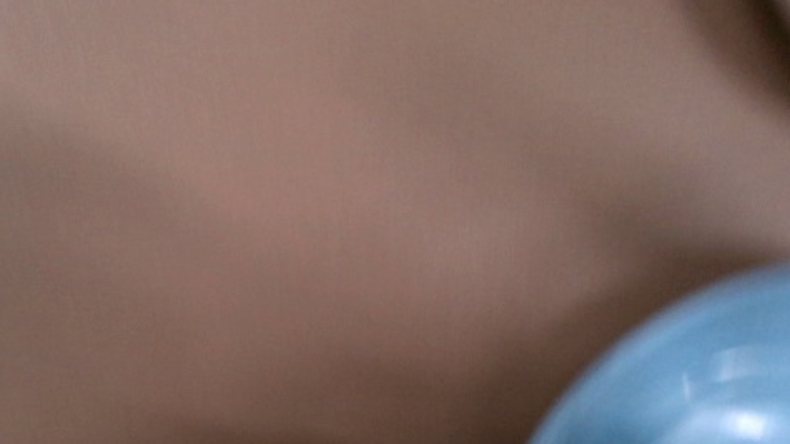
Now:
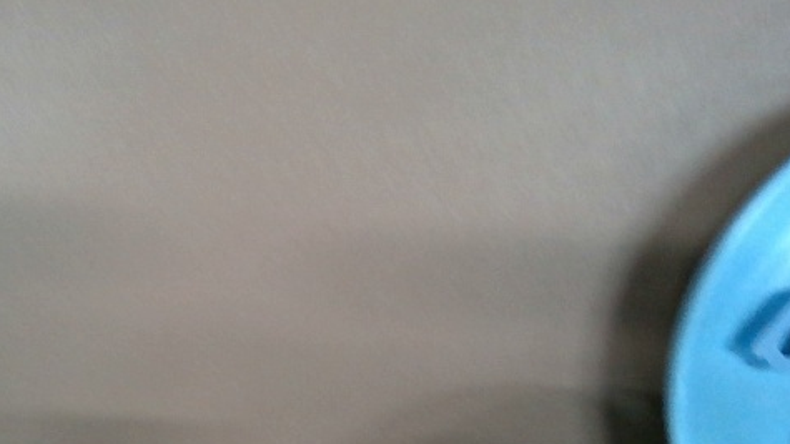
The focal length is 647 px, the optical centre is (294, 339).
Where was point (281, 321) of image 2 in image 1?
[101, 274]
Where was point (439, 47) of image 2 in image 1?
[380, 32]
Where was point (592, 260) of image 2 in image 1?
[473, 335]
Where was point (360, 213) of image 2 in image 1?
[231, 183]
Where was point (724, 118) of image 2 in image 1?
[658, 232]
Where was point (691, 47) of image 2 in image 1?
[646, 140]
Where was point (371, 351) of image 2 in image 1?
[193, 347]
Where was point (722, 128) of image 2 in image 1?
[653, 242]
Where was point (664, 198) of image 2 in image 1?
[570, 295]
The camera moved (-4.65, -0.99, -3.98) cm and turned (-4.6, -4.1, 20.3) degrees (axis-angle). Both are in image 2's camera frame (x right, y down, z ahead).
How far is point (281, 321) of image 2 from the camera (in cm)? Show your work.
In image 1: (101, 274)
Lens distortion: small
Corrected for the turn = (101, 274) rotated by (4.6, 4.1, -20.3) degrees = (129, 286)
Parallax in x = 129 − 281 = -152 px
Pixels from centre = 129 − 294 = -165 px
Depth = (focal length × move right − pixels from centre × move ahead) ÷ parallax = (647 × (-4.65) − (-165) × (-3.98)) ÷ (-152) = (-3008.55 − 656.7) ÷ (-152) = -3665.25 ÷ (-152) = 24.1 cm
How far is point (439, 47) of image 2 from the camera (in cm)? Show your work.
In image 1: (380, 32)
Lens distortion: small
Corrected for the turn = (380, 32) rotated by (4.6, 4.1, -20.3) degrees = (304, -55)
Parallax in x = 304 − 439 = -135 px
Pixels from centre = 304 − 294 = 10 px
Depth = (focal length × move right − pixels from centre × move ahead) ÷ parallax = (647 × (-4.65) − 10 × (-3.98)) ÷ (-135) = (-3008.55 − (-39.8)) ÷ (-135) = -2968.75 ÷ (-135) = 22.0 cm
